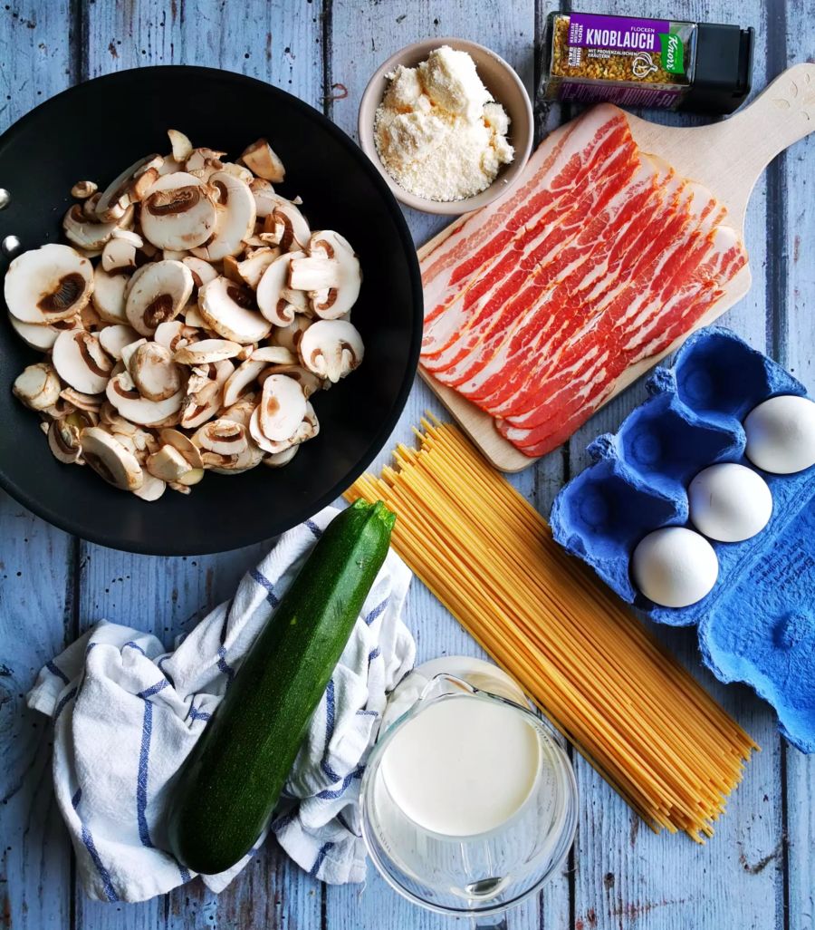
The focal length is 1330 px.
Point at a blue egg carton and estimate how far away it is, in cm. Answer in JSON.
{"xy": [658, 498], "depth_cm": 67.6}
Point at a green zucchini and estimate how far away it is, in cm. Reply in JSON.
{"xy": [275, 695], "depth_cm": 64.1}
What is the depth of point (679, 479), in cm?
69.9
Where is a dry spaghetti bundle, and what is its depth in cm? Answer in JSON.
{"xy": [561, 633], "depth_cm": 69.9}
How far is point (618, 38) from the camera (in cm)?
67.9
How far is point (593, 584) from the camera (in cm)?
70.5
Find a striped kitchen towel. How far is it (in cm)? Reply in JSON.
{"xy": [173, 709], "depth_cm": 66.8}
